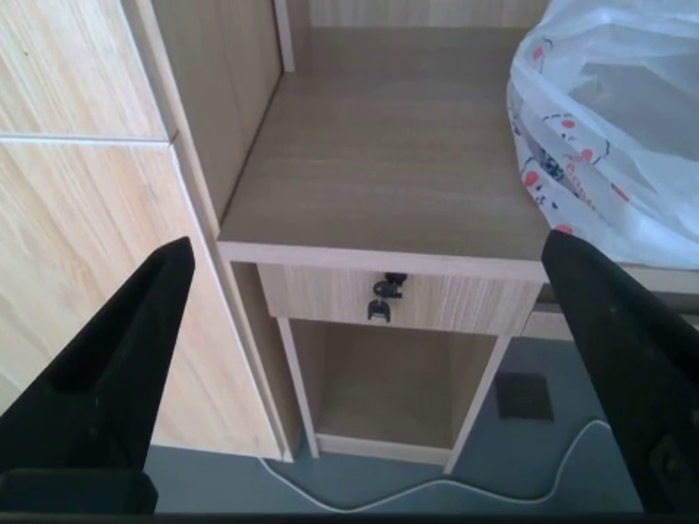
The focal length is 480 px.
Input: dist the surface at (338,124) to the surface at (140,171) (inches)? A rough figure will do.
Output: Around 10 inches, point to point.
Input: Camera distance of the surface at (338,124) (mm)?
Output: It's 555 millimetres away.
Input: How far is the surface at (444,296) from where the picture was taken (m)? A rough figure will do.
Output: Maybe 0.49 metres.
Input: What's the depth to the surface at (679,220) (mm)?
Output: Around 335 millimetres.
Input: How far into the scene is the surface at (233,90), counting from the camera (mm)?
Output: Around 460 millimetres.
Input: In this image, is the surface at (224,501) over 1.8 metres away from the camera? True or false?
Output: False.
